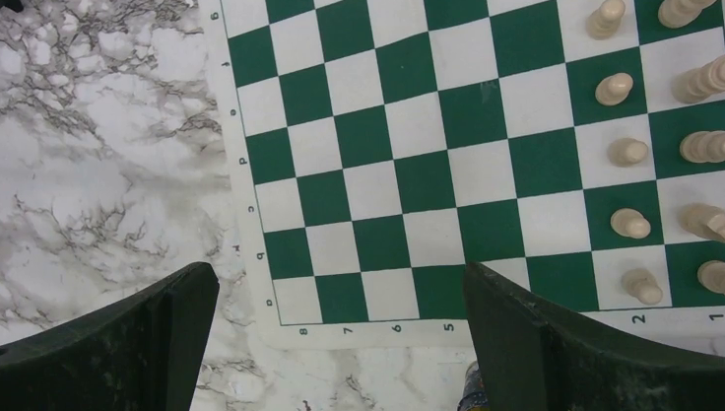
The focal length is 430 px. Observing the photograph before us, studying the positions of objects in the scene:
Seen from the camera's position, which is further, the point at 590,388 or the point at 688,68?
the point at 688,68

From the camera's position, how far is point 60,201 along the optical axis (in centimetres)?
40.1

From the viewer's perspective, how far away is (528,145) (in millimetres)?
261

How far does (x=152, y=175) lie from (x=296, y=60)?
164mm

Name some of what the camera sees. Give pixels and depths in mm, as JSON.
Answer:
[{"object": "board", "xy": [396, 157], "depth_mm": 288}]

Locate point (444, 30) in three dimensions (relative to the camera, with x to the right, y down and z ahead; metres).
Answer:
(0.051, -0.109, 0.270)

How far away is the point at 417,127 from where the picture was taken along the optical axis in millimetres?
282

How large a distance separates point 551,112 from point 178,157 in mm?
279

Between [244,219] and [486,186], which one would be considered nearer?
[486,186]

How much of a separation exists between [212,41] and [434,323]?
266 mm

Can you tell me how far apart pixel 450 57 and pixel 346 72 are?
2.76 inches

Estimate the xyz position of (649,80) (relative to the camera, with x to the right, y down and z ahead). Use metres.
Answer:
(0.158, -0.069, 0.238)

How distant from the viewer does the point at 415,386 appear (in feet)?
0.992

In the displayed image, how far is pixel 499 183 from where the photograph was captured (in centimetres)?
26.9

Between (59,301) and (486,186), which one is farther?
(59,301)

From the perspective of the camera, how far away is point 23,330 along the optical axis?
44.1cm

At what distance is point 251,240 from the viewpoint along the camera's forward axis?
33.3 cm

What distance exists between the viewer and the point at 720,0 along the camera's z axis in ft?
0.740
